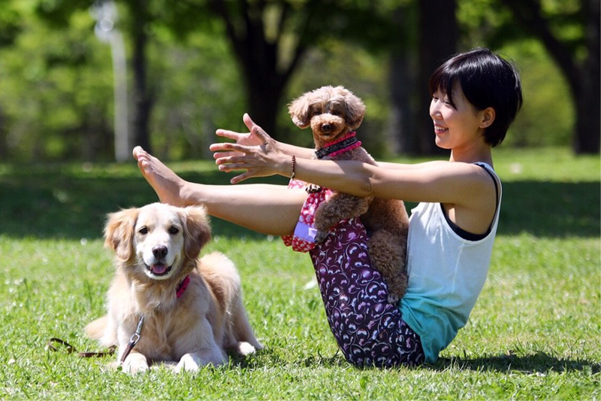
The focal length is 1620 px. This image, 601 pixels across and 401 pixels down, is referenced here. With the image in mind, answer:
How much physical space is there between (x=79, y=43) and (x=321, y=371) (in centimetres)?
7044

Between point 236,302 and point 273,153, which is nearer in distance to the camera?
point 273,153

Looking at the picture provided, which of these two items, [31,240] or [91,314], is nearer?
[91,314]

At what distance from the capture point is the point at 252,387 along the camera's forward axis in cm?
858

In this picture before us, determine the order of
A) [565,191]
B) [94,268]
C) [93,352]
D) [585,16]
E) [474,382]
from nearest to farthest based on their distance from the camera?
[474,382] → [93,352] → [94,268] → [565,191] → [585,16]

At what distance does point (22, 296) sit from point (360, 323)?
5343 mm

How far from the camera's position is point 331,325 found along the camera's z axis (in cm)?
967

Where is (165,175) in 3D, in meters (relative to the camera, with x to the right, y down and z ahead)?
(-0.82, -0.15, 9.82)

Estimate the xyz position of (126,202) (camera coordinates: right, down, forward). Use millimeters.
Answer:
(-2690, 23, 25062)

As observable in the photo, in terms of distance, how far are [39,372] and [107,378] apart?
53cm

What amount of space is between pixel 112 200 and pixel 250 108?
17199 mm

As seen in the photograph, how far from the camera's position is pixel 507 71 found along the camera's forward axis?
9.32m

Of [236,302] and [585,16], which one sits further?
[585,16]

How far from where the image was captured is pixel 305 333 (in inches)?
460

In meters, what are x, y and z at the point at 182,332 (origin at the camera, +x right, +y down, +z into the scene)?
(-0.72, 0.81, 9.96)

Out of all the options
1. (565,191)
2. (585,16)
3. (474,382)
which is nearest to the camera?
(474,382)

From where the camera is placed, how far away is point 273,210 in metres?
9.48

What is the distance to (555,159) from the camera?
4259cm

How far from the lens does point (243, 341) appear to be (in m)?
11.2

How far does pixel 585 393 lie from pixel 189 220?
2.71 metres

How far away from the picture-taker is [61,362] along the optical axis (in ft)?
32.1

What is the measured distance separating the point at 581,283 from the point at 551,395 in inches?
297

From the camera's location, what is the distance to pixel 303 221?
31.2 feet
